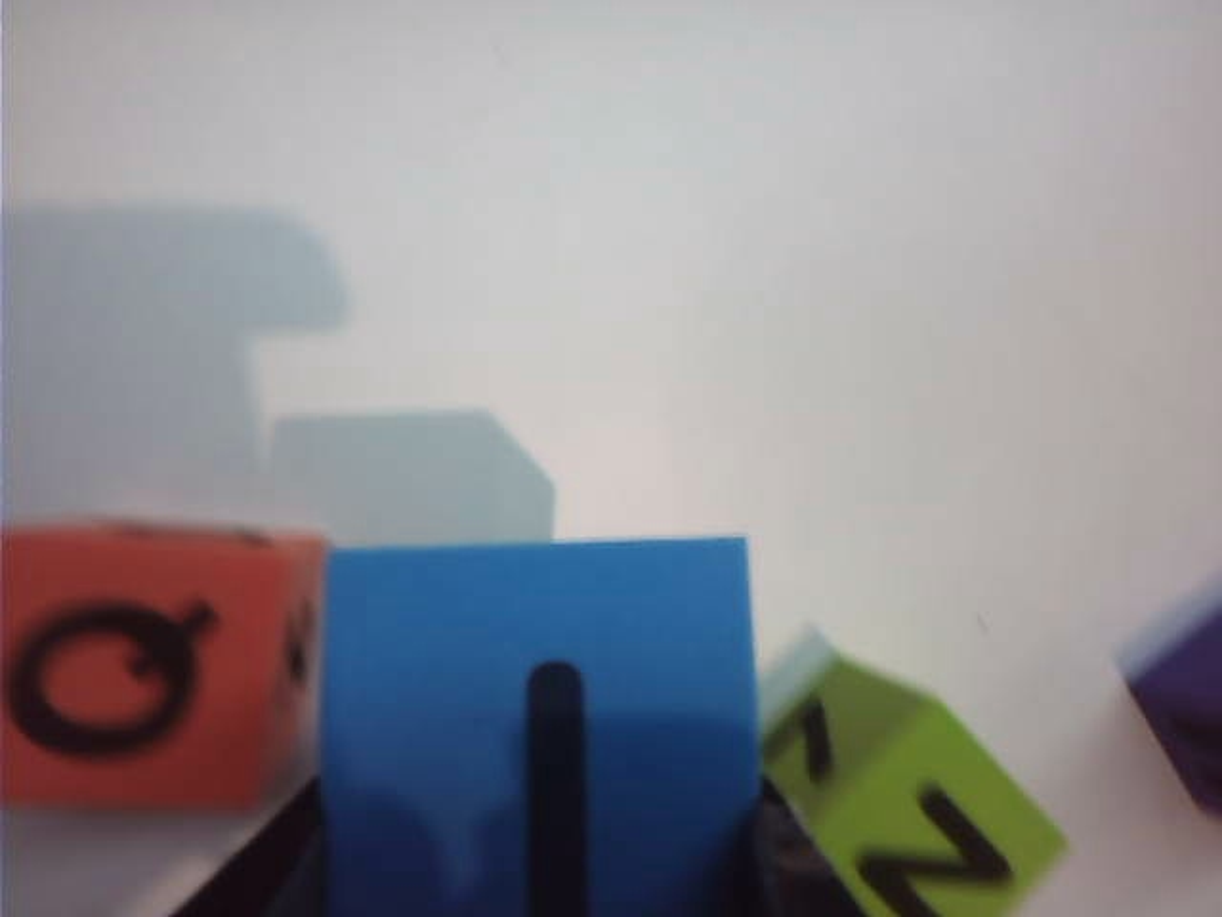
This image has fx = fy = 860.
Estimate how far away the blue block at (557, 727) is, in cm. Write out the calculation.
Actual size ≈ 4.8 cm
Edges: (323, 727), (755, 727)
Size in pixels = 755 - 323 = 432 px
Distance = focal length · actual size / size in pixels = 860 · 4.8 / 432 = 9.6 cm
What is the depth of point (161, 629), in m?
0.16
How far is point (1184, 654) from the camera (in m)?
0.26
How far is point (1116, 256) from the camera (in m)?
0.26
